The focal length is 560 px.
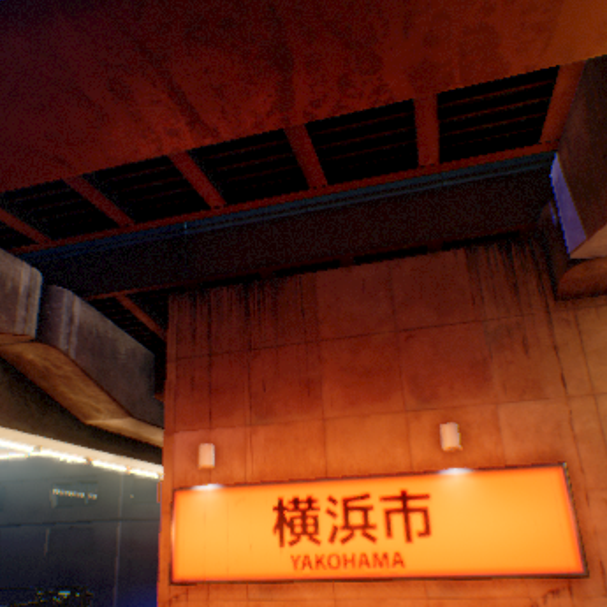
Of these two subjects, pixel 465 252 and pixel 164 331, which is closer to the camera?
pixel 465 252

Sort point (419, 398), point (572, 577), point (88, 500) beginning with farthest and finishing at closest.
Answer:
point (88, 500) → point (419, 398) → point (572, 577)

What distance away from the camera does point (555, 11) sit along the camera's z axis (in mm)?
4835

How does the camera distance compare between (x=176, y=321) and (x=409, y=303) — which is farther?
(x=176, y=321)

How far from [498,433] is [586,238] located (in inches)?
139

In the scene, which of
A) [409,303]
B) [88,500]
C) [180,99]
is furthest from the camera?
[88,500]

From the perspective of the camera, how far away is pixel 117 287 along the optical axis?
12.6 metres

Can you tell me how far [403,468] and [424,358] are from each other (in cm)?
202

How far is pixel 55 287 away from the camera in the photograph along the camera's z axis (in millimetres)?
11933

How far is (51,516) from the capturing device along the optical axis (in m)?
37.1

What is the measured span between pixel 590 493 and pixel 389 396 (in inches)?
136

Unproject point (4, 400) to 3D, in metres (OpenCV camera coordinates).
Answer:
(-6.42, 2.10, 11.65)

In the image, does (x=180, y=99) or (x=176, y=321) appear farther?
(x=176, y=321)

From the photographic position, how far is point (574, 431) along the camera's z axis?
30.4ft

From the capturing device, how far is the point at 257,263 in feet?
39.3

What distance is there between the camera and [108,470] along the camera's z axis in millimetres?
37448

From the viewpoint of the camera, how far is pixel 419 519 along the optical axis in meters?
9.09

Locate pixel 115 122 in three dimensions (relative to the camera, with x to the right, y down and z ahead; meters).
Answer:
(-1.88, -1.78, 5.62)

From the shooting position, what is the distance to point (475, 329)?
1027 centimetres

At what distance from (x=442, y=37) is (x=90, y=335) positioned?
405 inches

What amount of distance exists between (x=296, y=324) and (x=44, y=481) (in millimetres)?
34857

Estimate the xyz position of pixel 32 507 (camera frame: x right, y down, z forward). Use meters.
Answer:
(-19.02, 14.37, 37.72)

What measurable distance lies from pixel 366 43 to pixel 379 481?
22.8 ft
